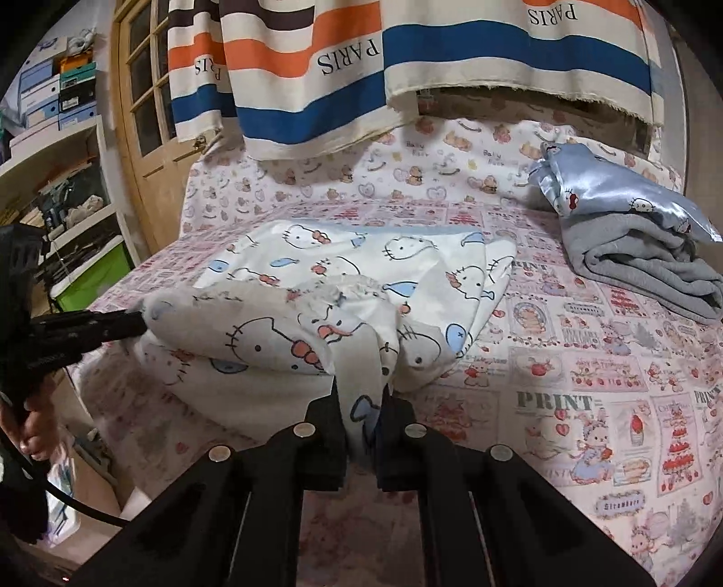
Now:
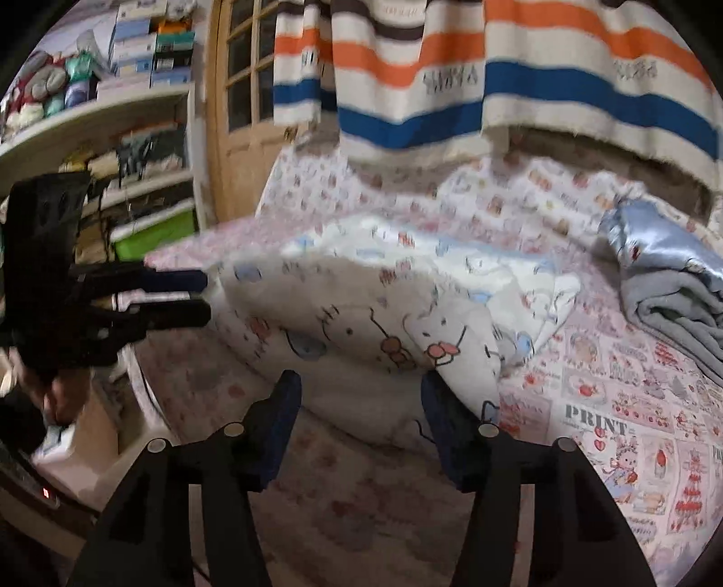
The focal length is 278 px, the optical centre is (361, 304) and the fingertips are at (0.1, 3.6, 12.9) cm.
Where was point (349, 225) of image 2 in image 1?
[261, 234]
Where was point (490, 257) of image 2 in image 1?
[412, 238]
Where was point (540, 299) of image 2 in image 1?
[471, 275]
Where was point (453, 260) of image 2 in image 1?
[371, 250]
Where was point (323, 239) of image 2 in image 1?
[236, 255]
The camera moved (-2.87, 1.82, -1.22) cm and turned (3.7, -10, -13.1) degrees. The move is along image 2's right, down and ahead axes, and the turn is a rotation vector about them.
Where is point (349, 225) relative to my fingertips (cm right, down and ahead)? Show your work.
Match in image 1: (261, 234)
Lens distortion: too large to triangulate
Depth by eye ≈ 32.7 cm
Right of the camera ≈ -1.5 cm
Down from the camera ≈ -9.7 cm
From the fingertips = (right, down, depth) − fingertips = (-1.5, -9.7, 32.7) − (0.1, 3.6, 12.9) = (-1.6, -13.3, 19.8) cm
Is that point where the fingertips would close? no
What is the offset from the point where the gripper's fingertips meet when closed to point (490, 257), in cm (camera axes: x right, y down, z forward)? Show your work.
Match in image 1: (412, 238)
Lens distortion: too large to triangulate
Depth by eye ≈ 25.9 cm
Right of the camera ≈ 13.2 cm
Down from the camera ≈ -4.9 cm
From the fingertips = (right, down, depth) − fingertips = (13.2, -4.9, 25.9) − (0.1, 3.6, 12.9) = (13.1, -8.5, 13.0) cm
Is that point where the fingertips would close? no
